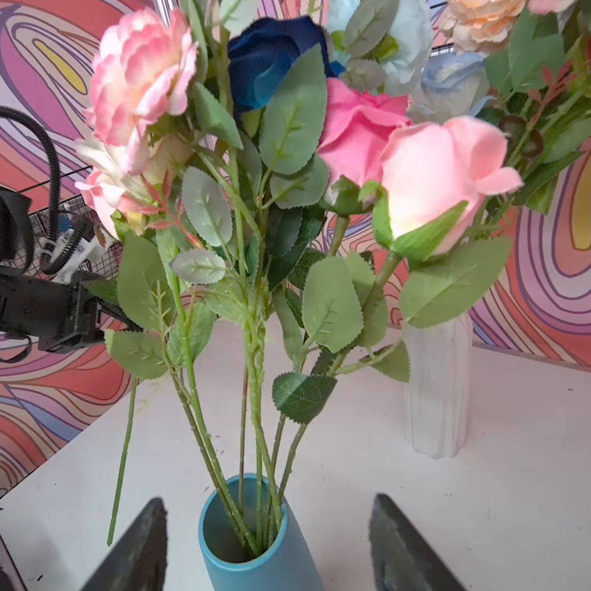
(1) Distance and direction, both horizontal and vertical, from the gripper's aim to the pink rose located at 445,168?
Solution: Right 2.8 inches / up 2.8 inches
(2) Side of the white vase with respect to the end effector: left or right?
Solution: Right
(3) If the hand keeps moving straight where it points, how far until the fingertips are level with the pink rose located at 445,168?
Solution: 3.6 inches
